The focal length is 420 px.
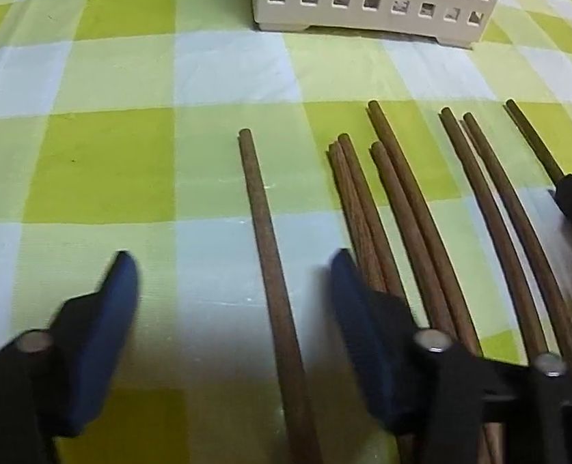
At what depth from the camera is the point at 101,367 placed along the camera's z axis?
0.260 feet

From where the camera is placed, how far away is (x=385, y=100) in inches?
7.42

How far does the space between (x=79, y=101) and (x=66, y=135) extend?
0.021 metres

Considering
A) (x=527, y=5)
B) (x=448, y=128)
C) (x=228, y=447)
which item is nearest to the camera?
(x=228, y=447)

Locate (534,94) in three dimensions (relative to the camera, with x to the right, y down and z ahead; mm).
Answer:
(153, -74, 213)

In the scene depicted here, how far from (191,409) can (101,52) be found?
171 millimetres

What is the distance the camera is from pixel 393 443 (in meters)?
0.114

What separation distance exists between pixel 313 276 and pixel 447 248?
54 mm

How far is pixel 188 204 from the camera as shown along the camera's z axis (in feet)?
0.481

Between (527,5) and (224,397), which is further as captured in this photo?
(527,5)

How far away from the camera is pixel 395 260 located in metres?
0.144

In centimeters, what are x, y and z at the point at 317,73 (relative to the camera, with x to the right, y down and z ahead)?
(1.6, -7.5, 19.2)

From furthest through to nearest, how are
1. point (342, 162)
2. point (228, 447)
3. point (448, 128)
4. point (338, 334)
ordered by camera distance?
point (448, 128), point (342, 162), point (338, 334), point (228, 447)

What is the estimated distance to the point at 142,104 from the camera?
168mm

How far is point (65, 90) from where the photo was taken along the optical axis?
6.56 inches

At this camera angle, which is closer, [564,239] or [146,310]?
[146,310]

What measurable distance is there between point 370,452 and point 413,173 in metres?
0.106

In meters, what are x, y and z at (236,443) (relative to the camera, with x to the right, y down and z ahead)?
(-0.012, 0.061, 0.109)

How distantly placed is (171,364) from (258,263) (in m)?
0.043

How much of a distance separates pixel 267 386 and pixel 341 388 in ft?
0.072

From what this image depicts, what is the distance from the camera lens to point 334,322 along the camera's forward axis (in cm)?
13.2

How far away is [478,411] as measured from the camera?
65mm
